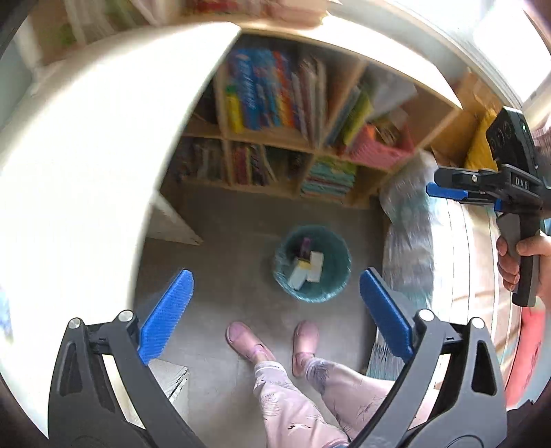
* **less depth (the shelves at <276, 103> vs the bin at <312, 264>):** the shelves
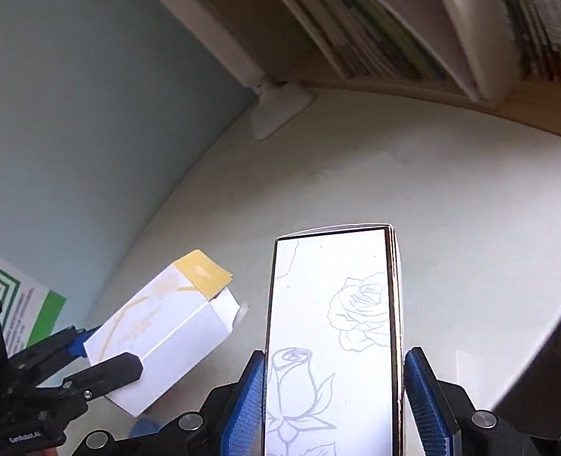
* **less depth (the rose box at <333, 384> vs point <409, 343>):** the rose box at <333, 384>
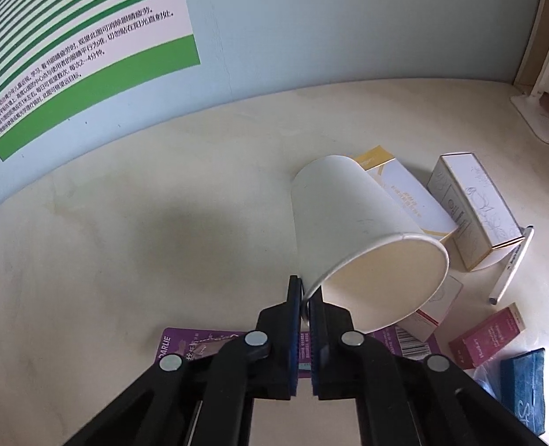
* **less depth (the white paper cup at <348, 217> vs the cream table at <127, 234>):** the white paper cup
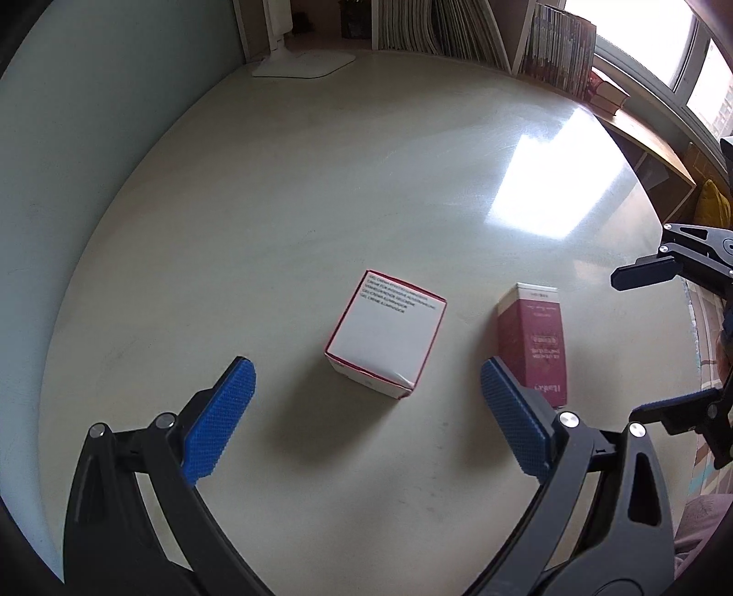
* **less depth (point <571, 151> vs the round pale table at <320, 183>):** the round pale table at <320, 183>
